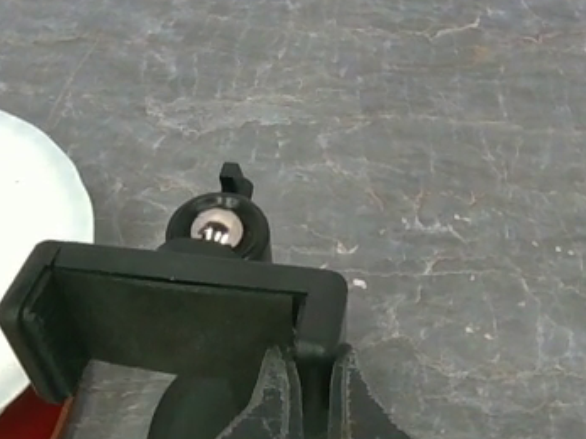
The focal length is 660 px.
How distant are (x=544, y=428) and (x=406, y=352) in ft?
0.254

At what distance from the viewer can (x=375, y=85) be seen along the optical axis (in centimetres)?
45.8

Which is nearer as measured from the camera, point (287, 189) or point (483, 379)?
point (483, 379)

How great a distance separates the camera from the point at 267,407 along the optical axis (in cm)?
10.5

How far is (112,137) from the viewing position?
1.438 ft

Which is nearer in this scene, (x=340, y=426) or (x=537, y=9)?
(x=340, y=426)

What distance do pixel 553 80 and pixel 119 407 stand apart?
1.153 ft

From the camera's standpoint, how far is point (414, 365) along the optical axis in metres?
0.333

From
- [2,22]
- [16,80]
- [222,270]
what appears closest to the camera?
[222,270]

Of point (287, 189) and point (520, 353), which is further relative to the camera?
point (287, 189)

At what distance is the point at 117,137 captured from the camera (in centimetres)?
43.8

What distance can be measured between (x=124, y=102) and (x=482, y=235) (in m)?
0.252

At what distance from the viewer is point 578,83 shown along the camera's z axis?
1.485 ft

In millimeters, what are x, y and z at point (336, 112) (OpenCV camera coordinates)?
(30, -70, 444)

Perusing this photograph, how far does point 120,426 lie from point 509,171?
0.886ft

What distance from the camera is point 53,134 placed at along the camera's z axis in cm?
44.2

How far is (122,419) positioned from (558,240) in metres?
0.258

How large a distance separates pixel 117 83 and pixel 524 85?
280mm

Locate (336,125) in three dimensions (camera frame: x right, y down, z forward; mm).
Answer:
(29, -60, 437)

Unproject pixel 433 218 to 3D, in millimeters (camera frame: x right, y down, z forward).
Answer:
(83, 0, 388)

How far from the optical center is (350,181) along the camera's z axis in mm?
408

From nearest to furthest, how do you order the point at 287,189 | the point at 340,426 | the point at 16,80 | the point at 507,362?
1. the point at 340,426
2. the point at 507,362
3. the point at 287,189
4. the point at 16,80

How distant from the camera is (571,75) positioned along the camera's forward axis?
1.501 feet
